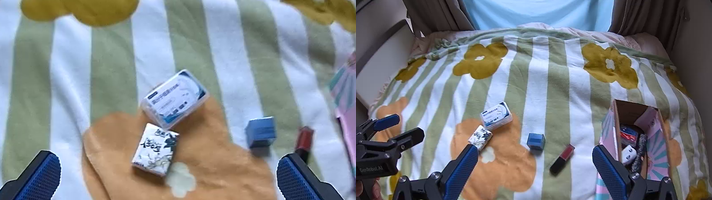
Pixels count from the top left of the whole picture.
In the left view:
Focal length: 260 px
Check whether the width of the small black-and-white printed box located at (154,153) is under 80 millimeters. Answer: yes
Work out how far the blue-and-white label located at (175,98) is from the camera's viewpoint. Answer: Somewhere near 368 millimeters.
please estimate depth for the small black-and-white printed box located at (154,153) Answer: The camera is 333 millimeters from the small black-and-white printed box located at (154,153).
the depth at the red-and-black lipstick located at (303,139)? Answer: Approximately 368 millimeters.
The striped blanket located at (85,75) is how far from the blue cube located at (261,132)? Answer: That's roughly 281 millimeters.
